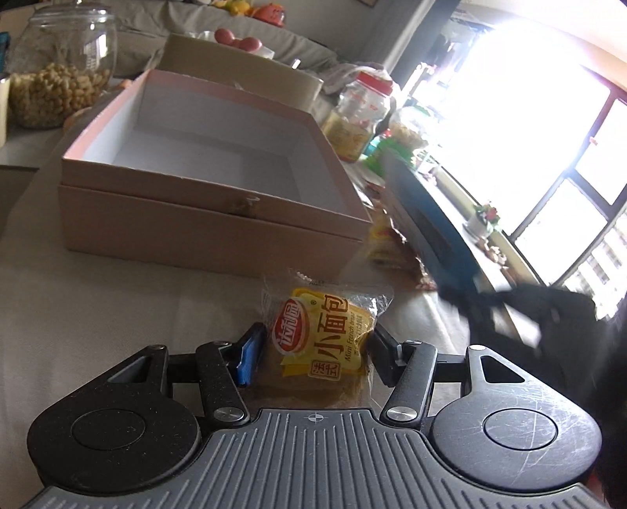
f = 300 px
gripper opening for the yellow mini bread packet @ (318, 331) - 4.1 centimetres.
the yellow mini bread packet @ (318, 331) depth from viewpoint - 12.2 centimetres.
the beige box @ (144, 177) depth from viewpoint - 12.6 centimetres.
